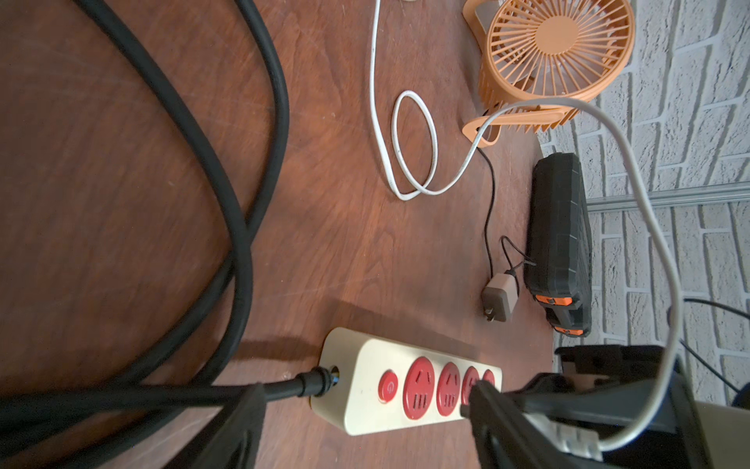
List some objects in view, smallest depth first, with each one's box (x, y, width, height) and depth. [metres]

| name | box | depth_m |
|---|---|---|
| thick black cable | [0, 378, 305, 46] | 0.076 |
| thick black cable | [0, 0, 289, 467] | 0.081 |
| thick black cable | [68, 0, 184, 467] | 0.081 |
| white power strip | [311, 328, 191, 107] | 0.142 |
| orange fan | [463, 0, 171, 147] | 0.256 |
| white power adapter | [481, 273, 37, 49] | 0.310 |
| black plastic case | [524, 153, 67, 184] | 0.449 |

